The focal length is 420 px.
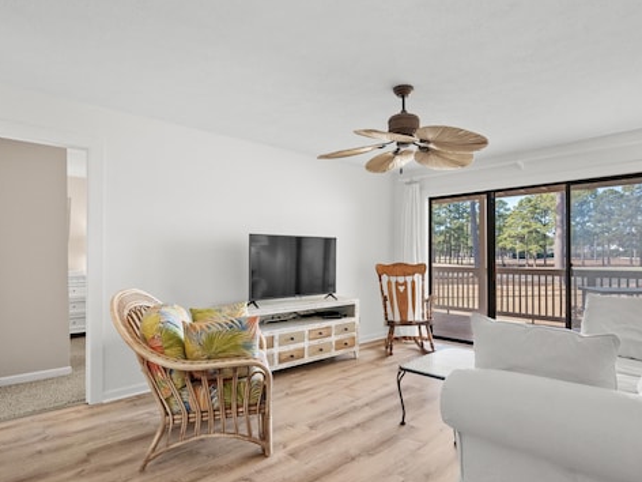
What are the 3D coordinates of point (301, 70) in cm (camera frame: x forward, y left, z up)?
(275, 12, 109)

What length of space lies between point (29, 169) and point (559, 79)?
14.7 ft

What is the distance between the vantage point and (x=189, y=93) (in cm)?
323

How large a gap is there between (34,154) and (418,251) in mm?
4264

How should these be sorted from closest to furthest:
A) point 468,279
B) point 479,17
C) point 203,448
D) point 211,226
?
point 479,17 < point 203,448 < point 211,226 < point 468,279

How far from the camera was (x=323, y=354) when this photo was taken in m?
4.33

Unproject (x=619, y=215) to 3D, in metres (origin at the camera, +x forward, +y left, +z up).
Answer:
(4.01, -3.05, 0.26)

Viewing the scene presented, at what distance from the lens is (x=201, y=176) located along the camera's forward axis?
413 centimetres

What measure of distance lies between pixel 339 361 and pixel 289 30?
3.35 metres

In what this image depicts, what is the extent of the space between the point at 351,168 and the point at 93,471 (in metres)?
4.12

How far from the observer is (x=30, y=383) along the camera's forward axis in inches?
159

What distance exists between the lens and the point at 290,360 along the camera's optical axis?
408cm

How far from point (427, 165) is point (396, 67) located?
736 millimetres

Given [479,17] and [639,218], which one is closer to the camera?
[479,17]

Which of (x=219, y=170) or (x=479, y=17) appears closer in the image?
(x=479, y=17)

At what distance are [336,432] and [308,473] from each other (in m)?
0.53

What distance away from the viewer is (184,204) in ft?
13.1

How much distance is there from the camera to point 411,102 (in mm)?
3234

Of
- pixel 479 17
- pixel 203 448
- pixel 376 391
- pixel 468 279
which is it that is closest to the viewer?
pixel 479 17

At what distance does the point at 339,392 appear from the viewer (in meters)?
3.48

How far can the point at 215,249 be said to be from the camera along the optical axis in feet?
13.8

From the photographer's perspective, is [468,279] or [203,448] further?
[468,279]

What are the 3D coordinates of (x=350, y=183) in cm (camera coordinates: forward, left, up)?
(542, -39, 74)
